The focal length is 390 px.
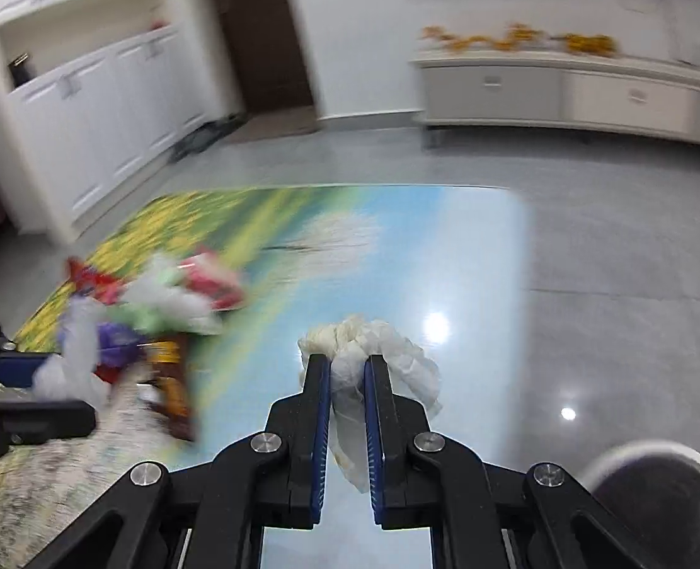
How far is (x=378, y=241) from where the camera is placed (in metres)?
0.365

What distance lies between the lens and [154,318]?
29.2 cm

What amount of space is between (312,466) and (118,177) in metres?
2.502

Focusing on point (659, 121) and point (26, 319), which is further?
point (26, 319)

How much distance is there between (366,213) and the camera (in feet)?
1.340

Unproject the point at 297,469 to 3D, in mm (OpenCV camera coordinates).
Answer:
(-10, 37, 70)

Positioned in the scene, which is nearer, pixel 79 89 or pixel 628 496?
pixel 628 496

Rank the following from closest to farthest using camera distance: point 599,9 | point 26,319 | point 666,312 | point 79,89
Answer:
point 666,312, point 599,9, point 26,319, point 79,89

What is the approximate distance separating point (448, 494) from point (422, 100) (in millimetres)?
1659

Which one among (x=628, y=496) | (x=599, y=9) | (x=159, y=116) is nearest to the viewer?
(x=628, y=496)

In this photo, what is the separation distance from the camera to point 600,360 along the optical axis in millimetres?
694

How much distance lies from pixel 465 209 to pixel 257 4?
2.719 m

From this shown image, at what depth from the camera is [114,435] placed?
249mm

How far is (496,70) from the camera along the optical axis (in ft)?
4.261

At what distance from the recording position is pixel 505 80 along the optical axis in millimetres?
1311

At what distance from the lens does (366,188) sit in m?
0.448

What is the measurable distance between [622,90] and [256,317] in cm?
163.8

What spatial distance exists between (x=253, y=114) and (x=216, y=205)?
2663 mm

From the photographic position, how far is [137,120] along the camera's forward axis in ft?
6.812

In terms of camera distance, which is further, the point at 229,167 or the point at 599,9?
the point at 229,167

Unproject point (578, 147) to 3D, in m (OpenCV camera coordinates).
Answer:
(1.006, -0.587, 1.417)

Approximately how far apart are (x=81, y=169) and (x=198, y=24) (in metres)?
1.380

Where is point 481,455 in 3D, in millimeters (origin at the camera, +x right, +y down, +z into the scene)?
(73, 96, 194)
